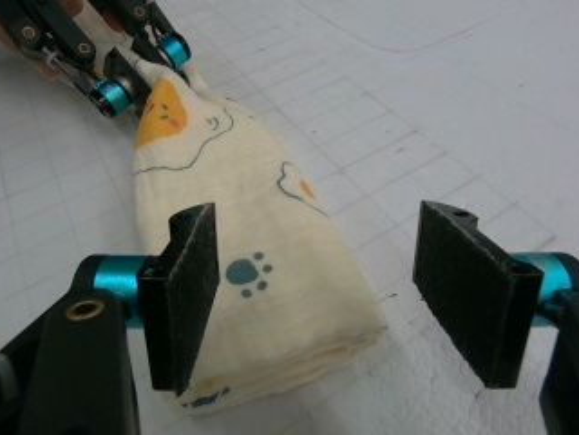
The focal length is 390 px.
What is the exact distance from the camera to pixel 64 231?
17.3 cm

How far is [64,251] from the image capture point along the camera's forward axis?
16.7 cm

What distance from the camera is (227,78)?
24.0 centimetres

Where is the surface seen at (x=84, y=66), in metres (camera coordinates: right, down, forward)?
(-0.101, -0.074, 0.188)

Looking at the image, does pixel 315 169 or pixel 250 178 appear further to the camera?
pixel 315 169

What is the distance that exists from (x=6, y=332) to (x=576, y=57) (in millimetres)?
319

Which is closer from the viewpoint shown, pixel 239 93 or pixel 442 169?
pixel 442 169

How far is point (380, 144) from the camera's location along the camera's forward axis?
196mm

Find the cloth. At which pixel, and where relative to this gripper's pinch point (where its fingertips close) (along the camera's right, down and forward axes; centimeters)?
(256, 272), offset (-1.5, 1.1, 0.8)

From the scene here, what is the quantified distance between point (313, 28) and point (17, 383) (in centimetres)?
27.0

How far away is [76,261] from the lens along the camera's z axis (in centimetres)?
16.3

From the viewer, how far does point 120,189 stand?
18.7 cm

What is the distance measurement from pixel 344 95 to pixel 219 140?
0.293ft

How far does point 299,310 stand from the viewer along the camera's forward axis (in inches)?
4.89

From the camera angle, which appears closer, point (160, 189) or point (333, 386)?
point (333, 386)

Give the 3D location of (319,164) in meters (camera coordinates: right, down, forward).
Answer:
(0.014, -0.026, 0.191)

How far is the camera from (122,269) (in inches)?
3.04

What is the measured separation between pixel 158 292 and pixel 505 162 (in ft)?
0.570
